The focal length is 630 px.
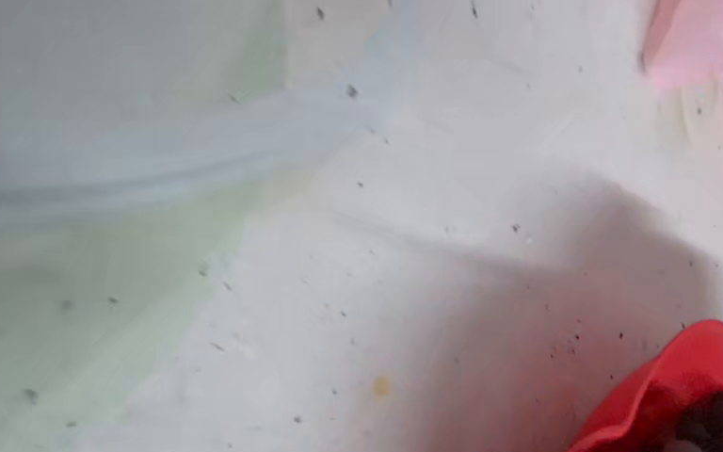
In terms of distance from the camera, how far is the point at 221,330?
0.547 feet

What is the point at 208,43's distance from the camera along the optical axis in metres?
0.16

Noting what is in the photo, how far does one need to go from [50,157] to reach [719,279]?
0.28 metres

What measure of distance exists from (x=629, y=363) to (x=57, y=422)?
0.677 ft

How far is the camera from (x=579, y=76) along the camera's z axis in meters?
0.23

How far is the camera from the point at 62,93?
149 mm

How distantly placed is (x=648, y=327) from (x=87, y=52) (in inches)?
8.75

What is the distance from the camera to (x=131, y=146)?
6.13 inches

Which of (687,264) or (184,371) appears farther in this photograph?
(687,264)

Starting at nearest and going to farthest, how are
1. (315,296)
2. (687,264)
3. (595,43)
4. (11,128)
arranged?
(11,128) < (315,296) < (595,43) < (687,264)

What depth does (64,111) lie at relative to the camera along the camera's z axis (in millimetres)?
150

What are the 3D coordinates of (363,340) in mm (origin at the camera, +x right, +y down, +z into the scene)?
(2, 31, 186)

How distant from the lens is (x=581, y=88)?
228 mm

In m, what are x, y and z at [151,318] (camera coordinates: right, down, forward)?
(-0.045, 0.021, 0.159)

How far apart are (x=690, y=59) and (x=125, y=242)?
8.14 inches

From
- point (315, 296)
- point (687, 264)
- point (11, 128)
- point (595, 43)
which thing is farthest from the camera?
point (687, 264)

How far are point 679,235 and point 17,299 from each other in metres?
0.24

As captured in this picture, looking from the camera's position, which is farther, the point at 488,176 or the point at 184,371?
the point at 488,176

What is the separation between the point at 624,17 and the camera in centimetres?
23.8

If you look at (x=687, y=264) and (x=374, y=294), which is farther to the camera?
(x=687, y=264)

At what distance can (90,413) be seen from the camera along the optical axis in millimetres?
153

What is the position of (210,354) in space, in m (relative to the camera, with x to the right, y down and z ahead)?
(-0.034, 0.030, 0.166)

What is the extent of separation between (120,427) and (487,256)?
113mm
